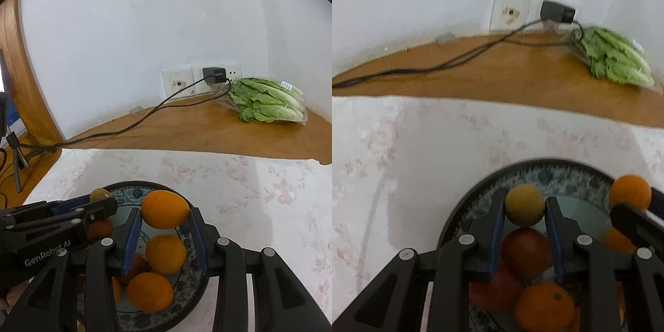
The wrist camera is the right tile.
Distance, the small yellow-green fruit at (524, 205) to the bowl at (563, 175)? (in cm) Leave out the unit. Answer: 6.4
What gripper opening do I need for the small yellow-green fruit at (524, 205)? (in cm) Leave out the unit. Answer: 2.3
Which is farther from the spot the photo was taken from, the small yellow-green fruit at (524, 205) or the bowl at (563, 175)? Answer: bowl
